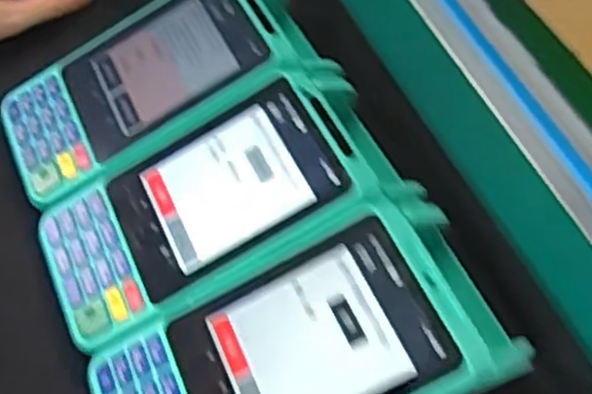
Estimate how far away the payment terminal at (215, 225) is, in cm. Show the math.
Endpoints: (55, 288), (359, 119)
Physical span ≈ 16.5 cm
Span in the image = √((359 − 55)² + (288 − 119)²) = 348 px
Focal length ≈ 700 px
Depth = focal length × physical span ÷ span in the image = 700 × 16.5 ÷ 348 = 33.2 cm
